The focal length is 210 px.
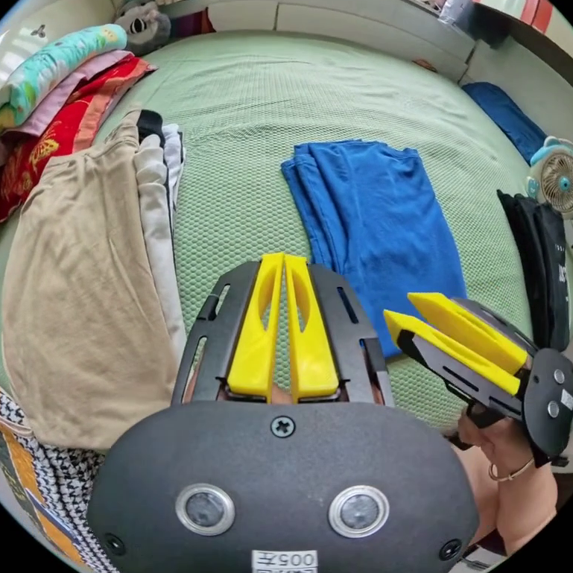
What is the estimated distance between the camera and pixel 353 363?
7.1cm

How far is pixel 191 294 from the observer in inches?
11.15

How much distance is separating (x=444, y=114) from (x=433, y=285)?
779mm

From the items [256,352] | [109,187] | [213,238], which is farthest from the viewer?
[213,238]

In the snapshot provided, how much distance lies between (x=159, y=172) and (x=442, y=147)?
697 mm

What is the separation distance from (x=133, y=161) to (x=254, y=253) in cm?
21.4

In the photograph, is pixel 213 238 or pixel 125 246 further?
pixel 213 238

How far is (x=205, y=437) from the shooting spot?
0.046 meters

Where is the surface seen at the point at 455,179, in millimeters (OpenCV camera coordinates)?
(440, -265, 388)

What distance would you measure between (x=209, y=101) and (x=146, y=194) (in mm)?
436

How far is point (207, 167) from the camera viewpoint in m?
0.333

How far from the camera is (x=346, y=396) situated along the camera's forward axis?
64mm

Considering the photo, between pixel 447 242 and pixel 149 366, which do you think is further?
pixel 447 242

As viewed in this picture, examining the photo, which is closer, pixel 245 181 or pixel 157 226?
pixel 157 226

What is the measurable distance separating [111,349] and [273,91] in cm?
67.8

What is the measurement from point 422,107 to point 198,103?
75.9 cm

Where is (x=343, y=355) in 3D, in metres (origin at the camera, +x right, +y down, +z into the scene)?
(0.021, 0.026, 0.074)

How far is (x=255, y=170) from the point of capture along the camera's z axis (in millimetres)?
339

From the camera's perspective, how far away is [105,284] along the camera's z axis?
20.0cm

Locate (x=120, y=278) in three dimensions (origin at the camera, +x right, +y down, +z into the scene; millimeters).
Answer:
(-197, -6, 203)

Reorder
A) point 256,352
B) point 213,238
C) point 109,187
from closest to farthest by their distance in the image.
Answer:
point 256,352, point 109,187, point 213,238

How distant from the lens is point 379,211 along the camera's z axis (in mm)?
323

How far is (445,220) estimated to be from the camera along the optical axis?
332 mm
